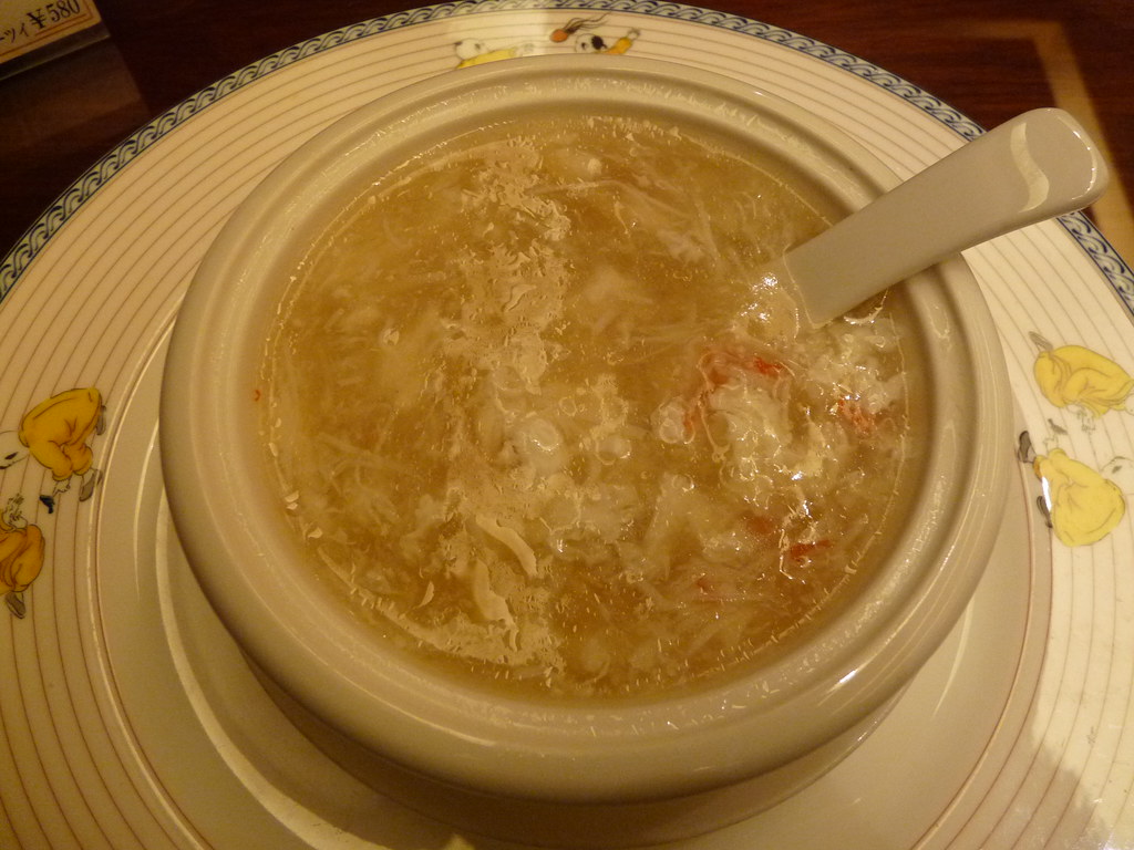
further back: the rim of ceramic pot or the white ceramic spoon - The white ceramic spoon.
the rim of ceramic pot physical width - 137 mm.
